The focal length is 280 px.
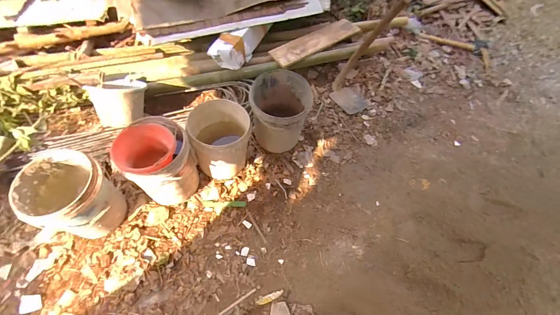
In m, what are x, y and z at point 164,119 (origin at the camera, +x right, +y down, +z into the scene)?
(-0.529, -0.175, 1.282)

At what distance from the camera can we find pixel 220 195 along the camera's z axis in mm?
1454

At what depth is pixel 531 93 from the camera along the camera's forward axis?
180.0cm

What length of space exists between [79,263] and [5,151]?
73.8cm

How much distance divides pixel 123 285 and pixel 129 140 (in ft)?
2.10

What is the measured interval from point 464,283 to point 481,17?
6.431 feet

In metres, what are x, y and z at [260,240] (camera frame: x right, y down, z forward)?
(-0.096, 0.406, 1.357)

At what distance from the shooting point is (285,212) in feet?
4.69

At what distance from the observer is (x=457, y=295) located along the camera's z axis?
3.667ft

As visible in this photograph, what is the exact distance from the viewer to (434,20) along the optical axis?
211.9cm

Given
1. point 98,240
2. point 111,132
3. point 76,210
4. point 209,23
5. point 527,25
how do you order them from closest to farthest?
1. point 76,210
2. point 98,240
3. point 111,132
4. point 209,23
5. point 527,25

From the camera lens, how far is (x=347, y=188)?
1509 millimetres

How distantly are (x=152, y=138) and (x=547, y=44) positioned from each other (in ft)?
8.83

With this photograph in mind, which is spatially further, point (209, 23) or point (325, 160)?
point (209, 23)

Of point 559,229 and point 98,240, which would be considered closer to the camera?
point 559,229

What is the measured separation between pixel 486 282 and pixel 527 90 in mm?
1407

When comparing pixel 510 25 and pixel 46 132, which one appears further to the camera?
pixel 510 25

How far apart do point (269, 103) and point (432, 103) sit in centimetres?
105.6

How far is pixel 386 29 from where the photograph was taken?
2.04 meters

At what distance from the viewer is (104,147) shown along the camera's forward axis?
4.970 ft

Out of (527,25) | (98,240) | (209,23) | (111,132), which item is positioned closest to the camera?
(98,240)

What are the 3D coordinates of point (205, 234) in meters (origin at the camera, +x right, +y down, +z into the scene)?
(-0.364, 0.376, 1.370)

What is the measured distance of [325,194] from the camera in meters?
1.49
